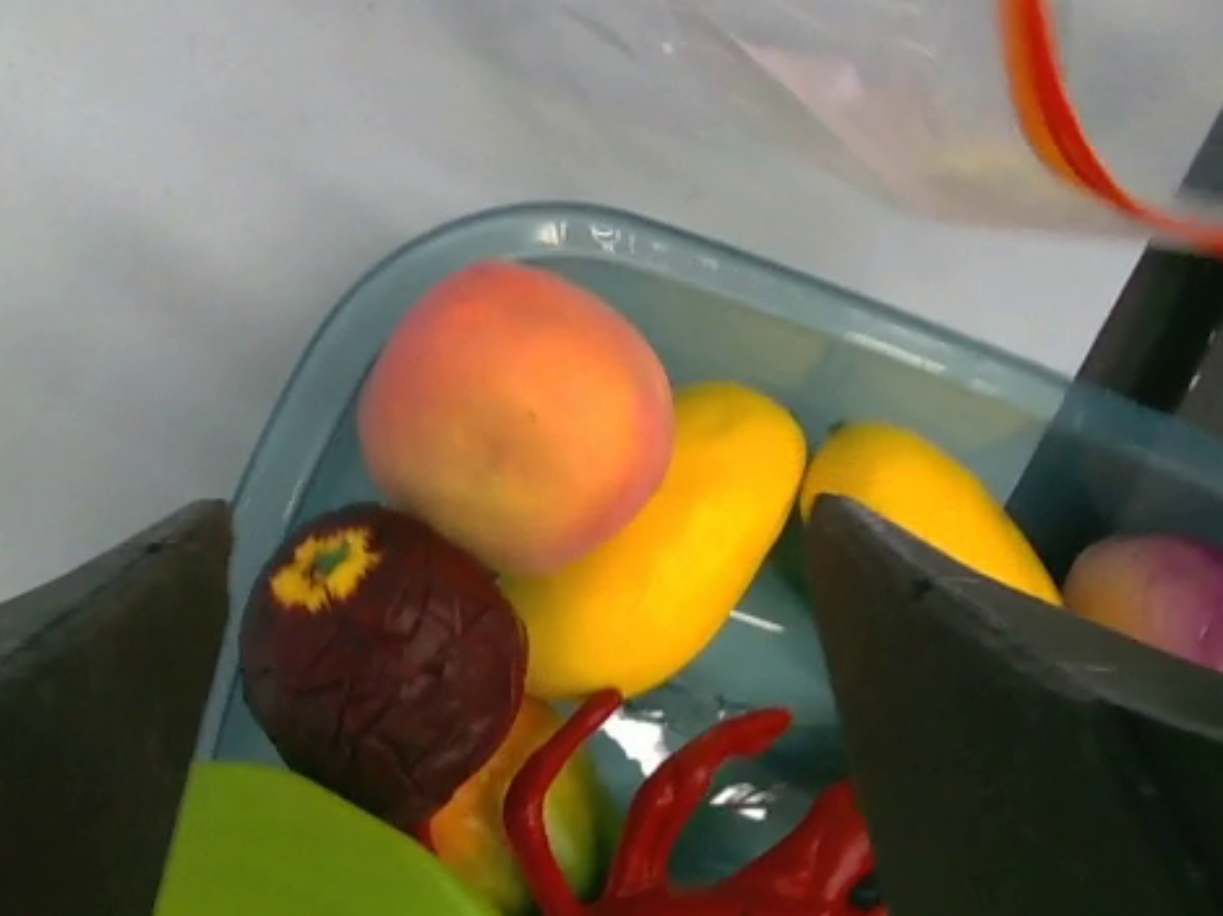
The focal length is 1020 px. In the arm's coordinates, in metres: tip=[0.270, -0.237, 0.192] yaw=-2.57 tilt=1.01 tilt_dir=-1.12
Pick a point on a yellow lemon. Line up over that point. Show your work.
Yellow lemon: at (629, 611)
Going straight down, the gripper lands at: (448, 512)
Error right in the picture ≈ 0.053 m
Error up in the picture ≈ -0.027 m
Picture right, in the arm's axes = (cos(yaw), sin(yaw)) = (cos(-2.57), sin(-2.57)) = (-0.841, -0.541)
Picture up, in the arm's axes = (-sin(yaw), cos(yaw)) = (0.541, -0.841)
Move = error right * picture right + error up * picture up = 0.053 * (-0.841, -0.541) + (-0.027) * (0.541, -0.841) = (-0.059, -0.006) m
Goal = tip + move = (0.270, -0.237) + (-0.059, -0.006) = (0.211, -0.243) m
Distance to move = sqrt((-0.059)^2 + (-0.006)^2) = 0.059 m
Already lined up (within 0.02 m)? 0.059 >= 0.02, so no
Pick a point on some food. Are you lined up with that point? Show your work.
Food: at (512, 403)
Going straight down, the gripper lands at: (448, 512)
Error right in the picture ≈ 0.012 m
Error up in the picture ≈ 0.023 m
Picture right, in the arm's axes = (cos(yaw), sin(yaw)) = (cos(-2.57), sin(-2.57)) = (-0.841, -0.541)
Picture up, in the arm's axes = (-sin(yaw), cos(yaw)) = (0.541, -0.841)
Move = error right * picture right + error up * picture up = 0.012 * (-0.841, -0.541) + 0.023 * (0.541, -0.841) = (0.002, -0.026) m
Goal = tip + move = (0.270, -0.237) + (0.002, -0.026) = (0.272, -0.263) m
Distance to move = sqrt(0.002^2 + (-0.026)^2) = 0.026 m
Lined up (within 0.02 m)? 0.026 >= 0.02, so no
